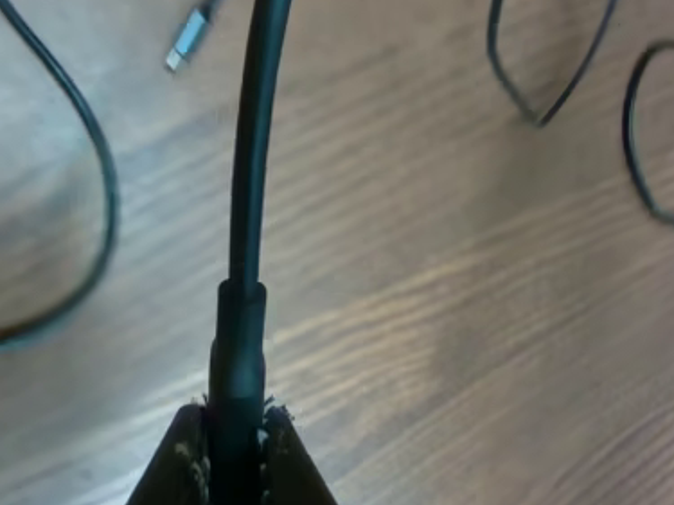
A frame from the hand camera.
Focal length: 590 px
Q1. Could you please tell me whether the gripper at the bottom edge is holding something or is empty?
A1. The gripper is closed around something and is not empty.

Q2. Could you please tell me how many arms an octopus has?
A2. An octopus has eight arms.

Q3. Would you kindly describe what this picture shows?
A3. A dark gripper holds a thick black cable above a brown wood-grain surface, with other thin dark cables and a small metal-tipped connector lying around it.

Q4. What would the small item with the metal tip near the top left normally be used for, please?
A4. It looks like a cable connector, which is normally plugged into a device to carry power or data.

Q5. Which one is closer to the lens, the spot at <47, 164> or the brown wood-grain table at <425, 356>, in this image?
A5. spot at <47, 164>

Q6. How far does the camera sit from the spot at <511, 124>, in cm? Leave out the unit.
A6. 36.6

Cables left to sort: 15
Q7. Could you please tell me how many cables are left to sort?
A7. 15 cables

